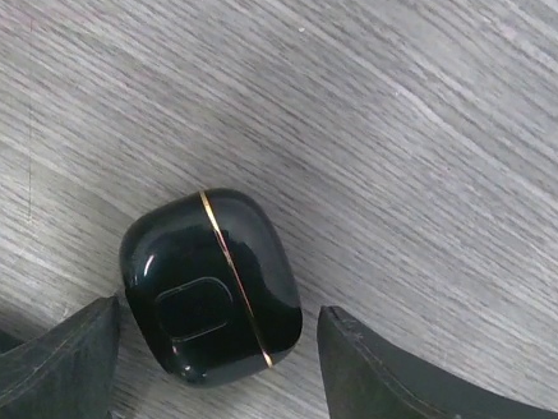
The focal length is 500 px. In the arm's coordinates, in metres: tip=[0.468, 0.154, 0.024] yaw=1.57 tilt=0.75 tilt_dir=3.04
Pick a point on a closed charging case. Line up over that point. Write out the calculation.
Closed charging case: at (212, 285)
Going straight down, the gripper lands at: (216, 316)
Offset right in the image ≈ -0.002 m
Offset up in the image ≈ 0.013 m
Image right, in the arm's axes = (cos(yaw), sin(yaw)) = (cos(1.57), sin(1.57)) = (0.001, 1.000)
Image up, in the arm's axes = (-sin(yaw), cos(yaw)) = (-1.000, 0.001)
Move = offset right * image right + offset up * image up = -0.002 * (0.001, 1.000) + 0.013 * (-1.000, 0.001) = (-0.013, -0.002) m
Target = tip + move = (0.468, 0.154) + (-0.013, -0.002) = (0.455, 0.152) m
Length of the move = sqrt((-0.013)^2 + (-0.002)^2) = 0.013 m
Lined up to begin with (within 0.02 m)? 0.013 < 0.02, so yes
